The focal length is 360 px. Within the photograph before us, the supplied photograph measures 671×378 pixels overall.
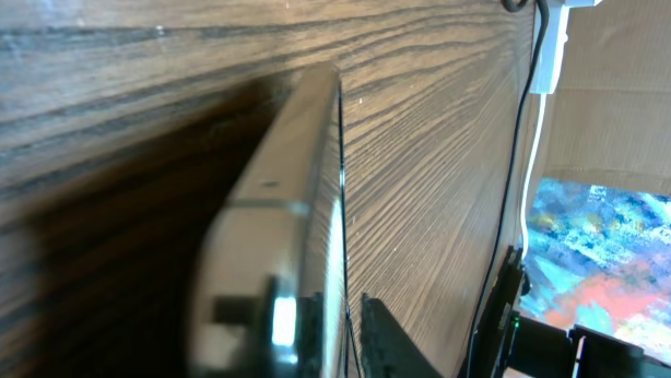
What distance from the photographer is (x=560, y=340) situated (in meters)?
0.37

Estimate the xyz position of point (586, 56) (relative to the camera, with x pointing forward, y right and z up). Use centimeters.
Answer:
(70.0, 50.6, 26.8)

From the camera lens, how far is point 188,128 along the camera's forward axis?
0.227ft

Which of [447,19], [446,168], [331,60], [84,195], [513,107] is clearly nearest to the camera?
[84,195]

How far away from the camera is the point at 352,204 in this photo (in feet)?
0.41

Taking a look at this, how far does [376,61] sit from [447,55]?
7.2 cm

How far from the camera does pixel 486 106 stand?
257 mm

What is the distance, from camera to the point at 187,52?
0.07 metres

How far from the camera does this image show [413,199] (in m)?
0.17

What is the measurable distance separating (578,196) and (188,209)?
96.5 cm

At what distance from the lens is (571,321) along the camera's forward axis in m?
0.98

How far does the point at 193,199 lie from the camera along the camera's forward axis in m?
0.07

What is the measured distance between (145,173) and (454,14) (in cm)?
16.3

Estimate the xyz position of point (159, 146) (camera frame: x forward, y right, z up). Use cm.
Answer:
(6.5, -3.2, 0.8)

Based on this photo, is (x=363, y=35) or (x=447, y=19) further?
(x=447, y=19)

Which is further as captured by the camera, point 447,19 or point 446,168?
point 446,168

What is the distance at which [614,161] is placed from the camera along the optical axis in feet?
2.47

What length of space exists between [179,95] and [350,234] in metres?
0.08

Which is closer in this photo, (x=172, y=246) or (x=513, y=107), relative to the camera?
(x=172, y=246)

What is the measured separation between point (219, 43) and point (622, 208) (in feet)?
3.22

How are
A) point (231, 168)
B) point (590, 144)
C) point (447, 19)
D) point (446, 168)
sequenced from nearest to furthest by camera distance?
point (231, 168) < point (447, 19) < point (446, 168) < point (590, 144)

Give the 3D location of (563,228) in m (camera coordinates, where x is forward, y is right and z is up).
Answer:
(0.879, 0.573, -0.100)

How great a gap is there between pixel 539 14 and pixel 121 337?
432mm
